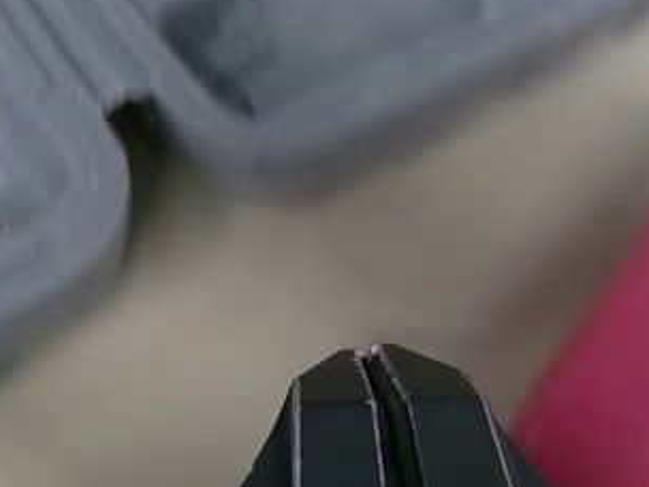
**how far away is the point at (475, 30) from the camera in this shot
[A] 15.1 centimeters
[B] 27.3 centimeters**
[A]

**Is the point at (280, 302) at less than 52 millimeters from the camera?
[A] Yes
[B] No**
[B]

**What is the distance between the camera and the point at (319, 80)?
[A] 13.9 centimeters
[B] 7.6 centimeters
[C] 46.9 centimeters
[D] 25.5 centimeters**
[A]

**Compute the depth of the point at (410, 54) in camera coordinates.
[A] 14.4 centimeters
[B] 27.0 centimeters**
[A]

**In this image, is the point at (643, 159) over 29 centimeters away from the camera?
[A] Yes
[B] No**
[B]

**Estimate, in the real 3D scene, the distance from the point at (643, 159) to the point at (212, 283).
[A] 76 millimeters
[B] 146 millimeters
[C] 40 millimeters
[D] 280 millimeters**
[A]

